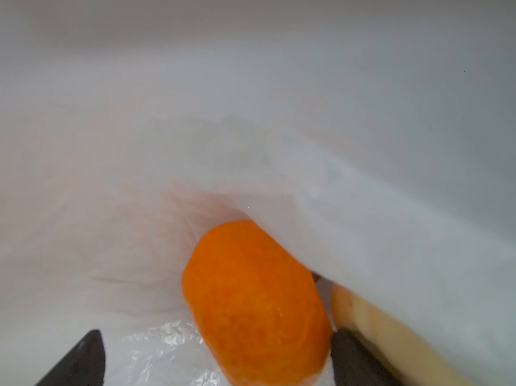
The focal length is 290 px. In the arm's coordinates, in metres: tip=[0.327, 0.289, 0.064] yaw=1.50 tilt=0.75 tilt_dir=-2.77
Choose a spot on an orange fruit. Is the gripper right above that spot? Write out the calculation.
Orange fruit: pixel (253, 309)
Spot straight below the gripper: (220, 347)
Error right in the picture ≈ 0.012 m
Error up in the picture ≈ 0.012 m
Picture right, in the arm's axes = (cos(yaw), sin(yaw)) = (cos(1.50), sin(1.50)) = (0.071, 0.997)
Picture up, in the arm's axes = (-sin(yaw), cos(yaw)) = (-0.997, 0.071)
Move = error right × picture right + error up × picture up = 0.012 × (0.071, 0.997) + 0.012 × (-0.997, 0.071) = (-0.011, 0.013) m
New position = tip + move = (0.327, 0.289) + (-0.011, 0.013) = (0.316, 0.302) m
Length of the move = √((-0.011)² + 0.013²) = 0.017 m
Lined up (within 0.02 m)? 0.017 < 0.02, so yes
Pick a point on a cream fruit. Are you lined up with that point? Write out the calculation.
Cream fruit: pixel (390, 341)
Spot straight below the gripper: (220, 347)
Error right in the picture ≈ 0.050 m
Error up in the picture ≈ 0.008 m
Picture right, in the arm's axes = (cos(yaw), sin(yaw)) = (cos(1.50), sin(1.50)) = (0.071, 0.997)
Picture up, in the arm's axes = (-sin(yaw), cos(yaw)) = (-0.997, 0.071)
Move = error right × picture right + error up × picture up = 0.050 × (0.071, 0.997) + 0.008 × (-0.997, 0.071) = (-0.004, 0.050) m
New position = tip + move = (0.327, 0.289) + (-0.004, 0.050) = (0.323, 0.339) m
Length of the move = √((-0.004)² + 0.050²) = 0.050 m
Lined up (within 0.02 m)? 0.050 ≥ 0.02, so no
